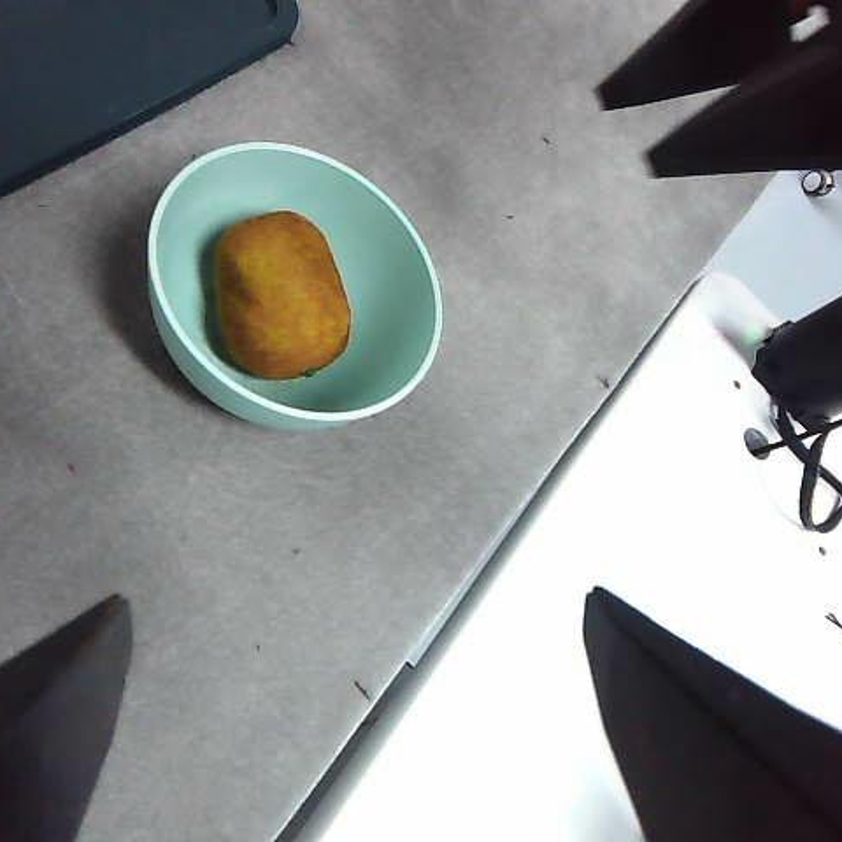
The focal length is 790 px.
how far away is the golden oval fruit @ (283,293) from the camera in this shot
A) 31.3cm
B) 6.8cm
C) 14.6cm
A
How wide should I open the fingers to get around the golden oval fruit @ (283,293)?
A) 2.2cm
B) 5.2cm
C) 3.4cm
B
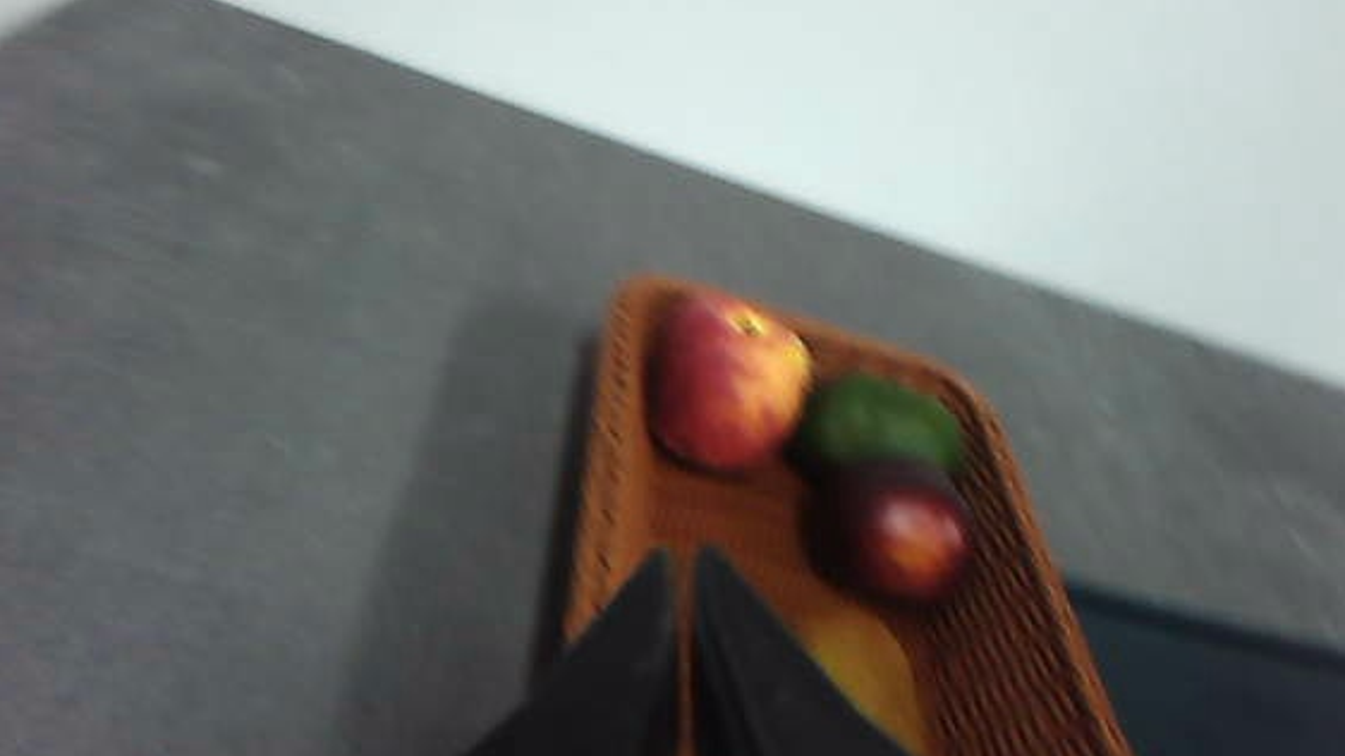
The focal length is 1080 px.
how far away is the golden oval fruit @ (860,661) from the camera in this shot
A) 35.8cm
B) 17.1cm
A
How wide should I open the fingers to get around the red-yellow apple @ (726,379)?
A) 7.0cm
B) 10.2cm
A
